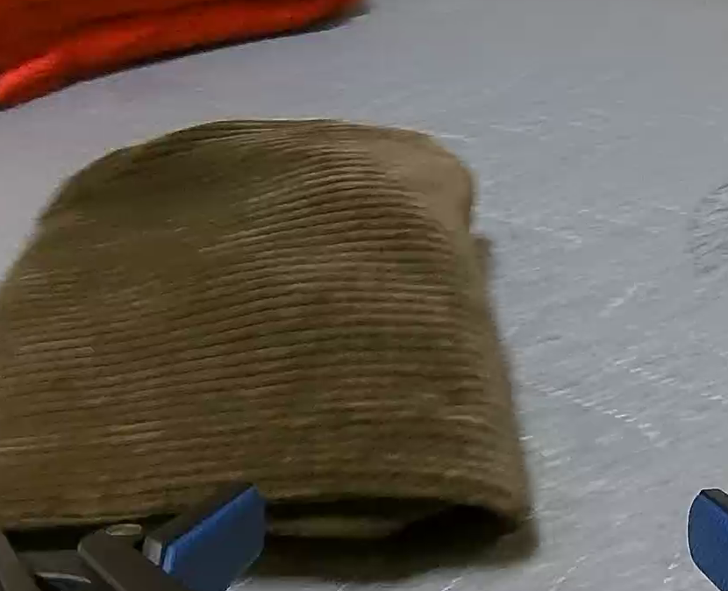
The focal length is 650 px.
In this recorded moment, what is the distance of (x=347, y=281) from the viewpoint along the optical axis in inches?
11.43

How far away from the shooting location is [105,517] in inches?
9.50

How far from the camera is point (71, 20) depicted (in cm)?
81.9

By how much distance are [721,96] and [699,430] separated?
16.21 inches

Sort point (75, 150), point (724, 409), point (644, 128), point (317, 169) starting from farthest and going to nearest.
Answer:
point (75, 150) > point (644, 128) > point (317, 169) > point (724, 409)

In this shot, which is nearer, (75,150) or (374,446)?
(374,446)

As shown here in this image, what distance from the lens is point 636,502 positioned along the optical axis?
25.9 centimetres

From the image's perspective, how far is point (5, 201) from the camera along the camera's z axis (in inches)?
24.87

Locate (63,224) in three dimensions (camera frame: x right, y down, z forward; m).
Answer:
(-0.195, -0.047, 0.392)

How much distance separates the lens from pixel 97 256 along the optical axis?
35.8cm

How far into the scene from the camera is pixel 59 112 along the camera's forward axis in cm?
80.8

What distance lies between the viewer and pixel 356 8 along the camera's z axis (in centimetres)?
88.8

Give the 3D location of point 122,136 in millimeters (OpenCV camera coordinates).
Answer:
(-272, -176, 685)

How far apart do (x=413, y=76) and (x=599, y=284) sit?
0.369m

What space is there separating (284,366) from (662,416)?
18.0 cm

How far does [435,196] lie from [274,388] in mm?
130

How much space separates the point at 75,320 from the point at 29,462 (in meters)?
0.084

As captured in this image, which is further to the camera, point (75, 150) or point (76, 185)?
point (75, 150)

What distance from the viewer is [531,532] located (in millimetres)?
259

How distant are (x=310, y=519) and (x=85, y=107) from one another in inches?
29.09

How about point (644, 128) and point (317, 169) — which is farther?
point (644, 128)

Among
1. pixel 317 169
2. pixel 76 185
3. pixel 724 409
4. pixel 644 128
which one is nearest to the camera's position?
pixel 724 409

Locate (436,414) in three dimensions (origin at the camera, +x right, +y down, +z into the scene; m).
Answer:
(0.027, 0.044, 0.242)
